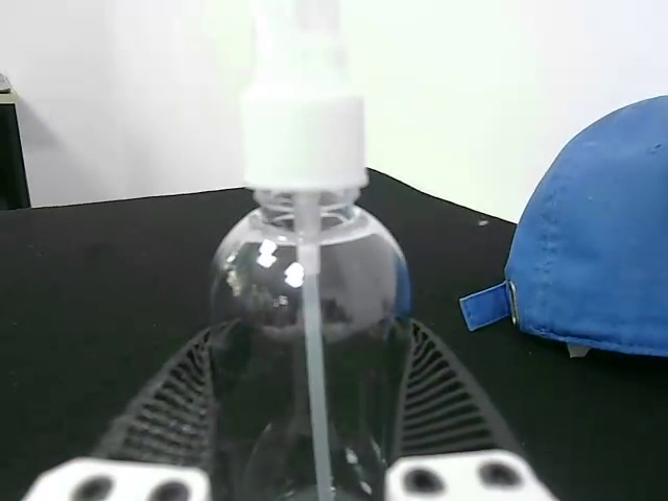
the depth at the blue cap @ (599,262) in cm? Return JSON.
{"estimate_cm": 21.9}

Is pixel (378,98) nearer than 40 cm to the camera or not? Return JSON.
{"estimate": false}

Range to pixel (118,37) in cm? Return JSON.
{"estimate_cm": 106.7}

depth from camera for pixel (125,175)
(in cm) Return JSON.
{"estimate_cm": 127.0}

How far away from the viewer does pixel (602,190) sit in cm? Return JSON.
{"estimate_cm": 22.5}

